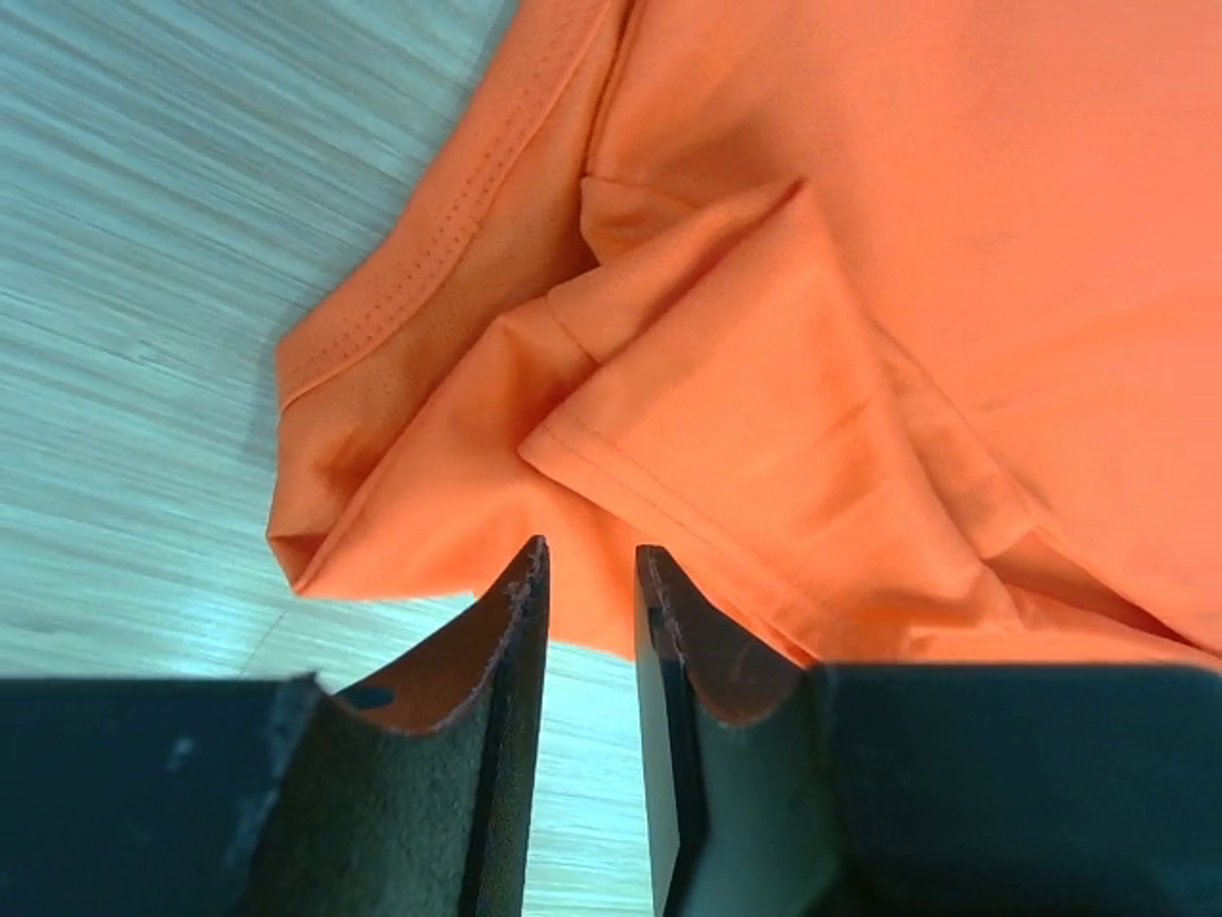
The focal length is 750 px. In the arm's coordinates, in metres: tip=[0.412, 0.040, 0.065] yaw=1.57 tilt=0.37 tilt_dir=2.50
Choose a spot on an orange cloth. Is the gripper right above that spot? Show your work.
Orange cloth: pixel (825, 297)
Going straight down, the gripper lands at: (574, 493)
Gap right in the image ~ 0.049 m
Gap up in the image ~ 0.045 m
Image right, in the arm's axes = (cos(yaw), sin(yaw)) = (cos(1.57), sin(1.57)) = (0.001, 1.000)
Image up, in the arm's axes = (-sin(yaw), cos(yaw)) = (-1.000, 0.001)
Move = gap right * image right + gap up * image up = 0.049 * (0.001, 1.000) + 0.045 * (-1.000, 0.001) = (-0.045, 0.049) m
Target = tip + move = (0.412, 0.040) + (-0.045, 0.049) = (0.367, 0.089) m
Distance to move = sqrt((-0.045)**2 + 0.049**2) = 0.067 m
Lined up (within 0.02 m)? 0.067 >= 0.02, so no
